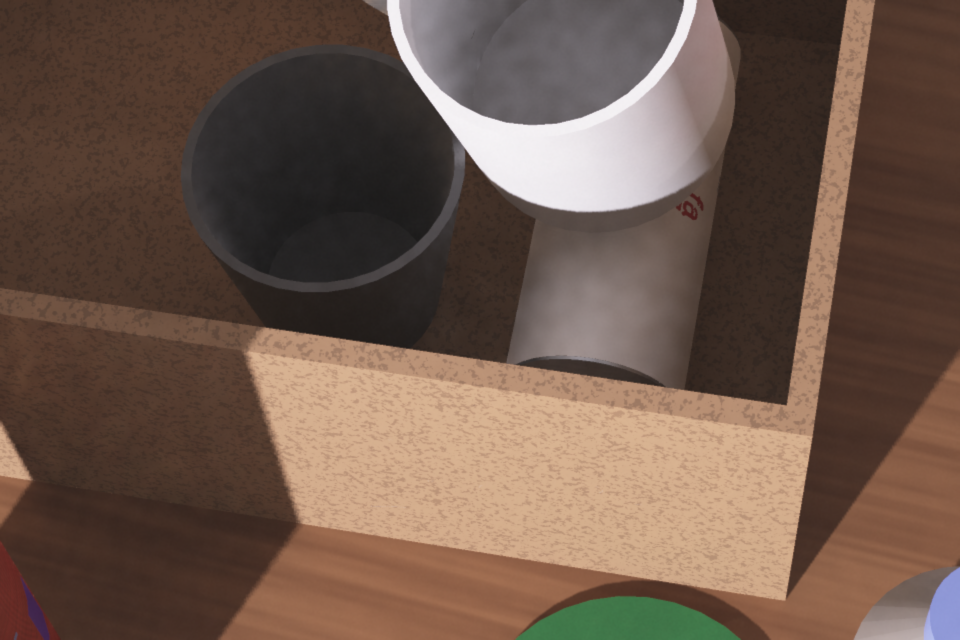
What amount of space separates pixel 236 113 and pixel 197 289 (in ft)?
0.25

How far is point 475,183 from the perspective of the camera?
2.623 feet

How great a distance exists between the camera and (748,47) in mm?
817

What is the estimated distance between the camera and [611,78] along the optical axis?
2.380 ft

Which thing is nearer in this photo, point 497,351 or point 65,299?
point 65,299

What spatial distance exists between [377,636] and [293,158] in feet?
0.49

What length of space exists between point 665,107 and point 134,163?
0.23 meters

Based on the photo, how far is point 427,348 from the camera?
774 millimetres

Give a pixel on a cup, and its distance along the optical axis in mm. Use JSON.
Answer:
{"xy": [328, 193], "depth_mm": 784}

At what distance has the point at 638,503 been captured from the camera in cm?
68.8

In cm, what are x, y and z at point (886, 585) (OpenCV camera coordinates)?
(12.0, 7.8, 73.5)

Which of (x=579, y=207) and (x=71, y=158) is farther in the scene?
(x=71, y=158)

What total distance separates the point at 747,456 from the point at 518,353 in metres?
0.10

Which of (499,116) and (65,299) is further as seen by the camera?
(499,116)

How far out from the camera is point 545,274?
732 millimetres

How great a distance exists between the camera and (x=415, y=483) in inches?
27.82

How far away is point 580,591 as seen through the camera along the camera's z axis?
0.74 meters

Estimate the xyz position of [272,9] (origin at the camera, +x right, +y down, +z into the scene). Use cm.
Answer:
(-6.9, -10.4, 83.3)
